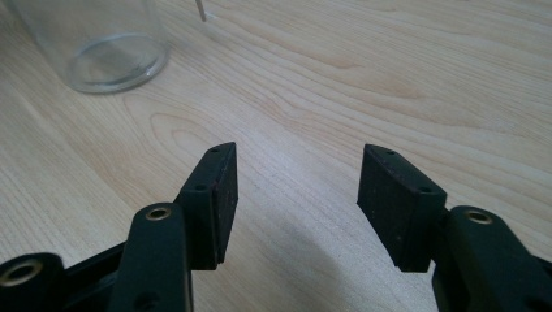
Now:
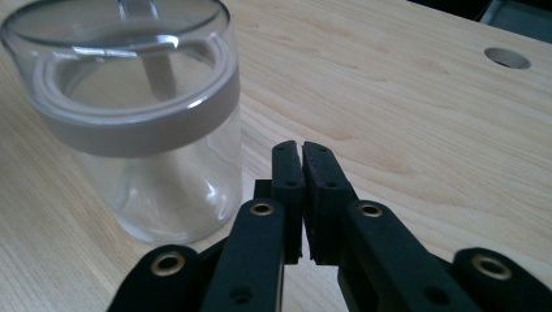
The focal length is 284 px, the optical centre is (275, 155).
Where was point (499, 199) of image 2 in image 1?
[519, 120]
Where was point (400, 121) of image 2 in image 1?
[410, 49]
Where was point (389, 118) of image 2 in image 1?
[399, 47]
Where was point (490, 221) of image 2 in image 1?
[507, 141]
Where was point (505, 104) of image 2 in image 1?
[533, 28]
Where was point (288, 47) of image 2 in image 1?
out of view
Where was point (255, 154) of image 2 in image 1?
[253, 84]
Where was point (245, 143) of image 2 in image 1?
[243, 74]
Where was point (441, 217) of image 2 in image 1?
[453, 138]
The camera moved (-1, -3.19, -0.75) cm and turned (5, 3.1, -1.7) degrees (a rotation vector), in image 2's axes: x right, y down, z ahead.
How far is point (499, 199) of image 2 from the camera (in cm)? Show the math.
Match in image 1: (519, 120)
Lens distortion: small
Without the rotation = (519, 120) rotated by (-5, -3.1, 1.7) degrees = (493, 153)
Disparity in y = 153 − 199 = -46 px
Pixels from centre = 153 − 155 = -2 px
Depth = (focal length × move down − pixels from centre × move ahead) / disparity = (284 × (-3.19) − (-2) × (-0.75)) / (-46) = (-905.96 − 1.5) / (-46) = -907.46 / (-46) = 19.7 cm
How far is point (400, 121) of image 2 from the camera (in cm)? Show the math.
Match in image 1: (410, 49)
Lens distortion: small
Without the rotation = (410, 49) rotated by (-5, -3.1, 1.7) degrees = (391, 82)
Disparity in y = 82 − 121 = -39 px
Pixels from centre = 82 − 155 = -73 px
Depth = (focal length × move down − pixels from centre × move ahead) / disparity = (284 × (-3.19) − (-73) × (-0.75)) / (-39) = (-905.96 − 54.75) / (-39) = -960.71 / (-39) = 24.6 cm
